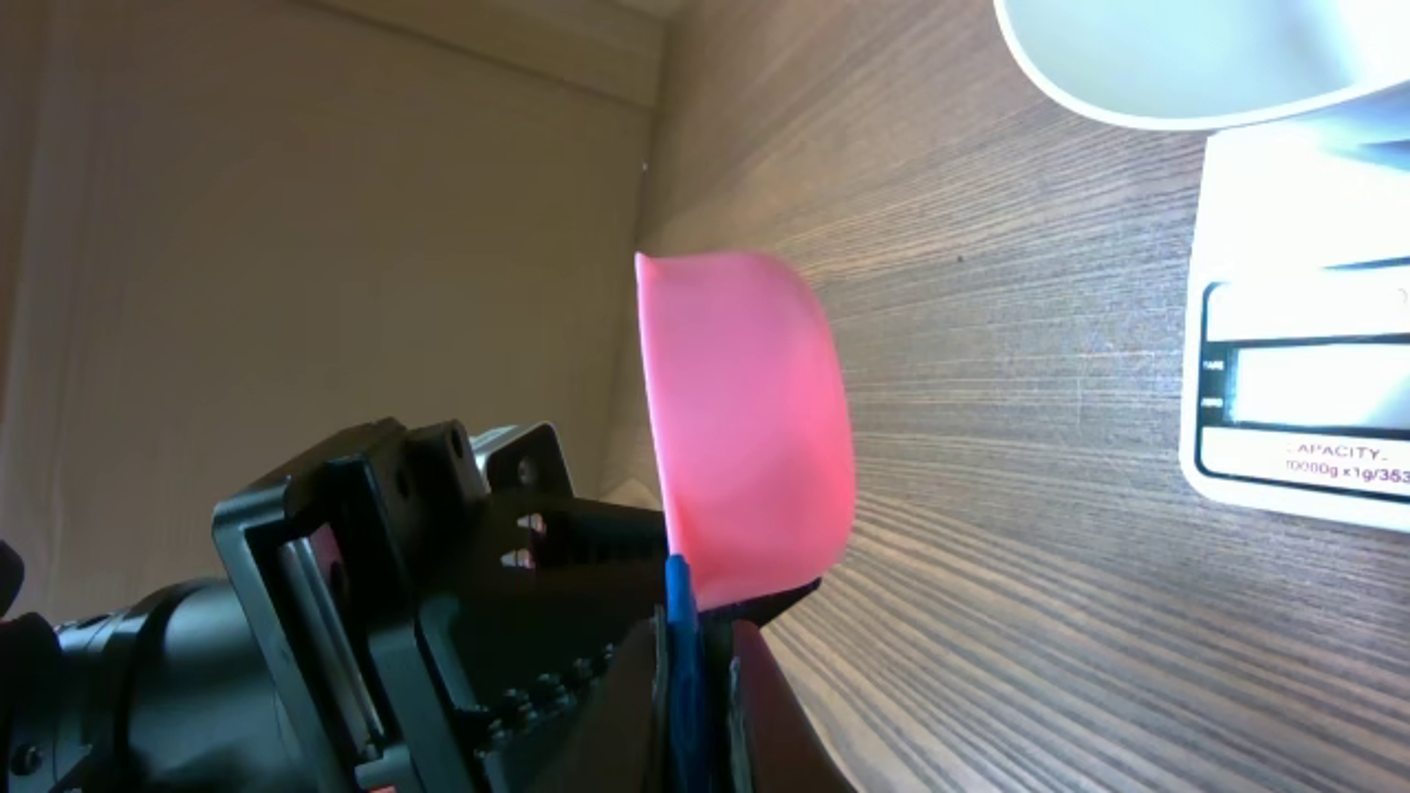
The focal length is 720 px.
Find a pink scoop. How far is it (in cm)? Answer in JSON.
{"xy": [752, 430], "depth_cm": 12.4}
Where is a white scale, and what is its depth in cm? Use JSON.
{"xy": [1294, 404], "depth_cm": 18.0}
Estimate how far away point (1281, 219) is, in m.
0.18
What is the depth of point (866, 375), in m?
0.39
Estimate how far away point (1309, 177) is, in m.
0.18
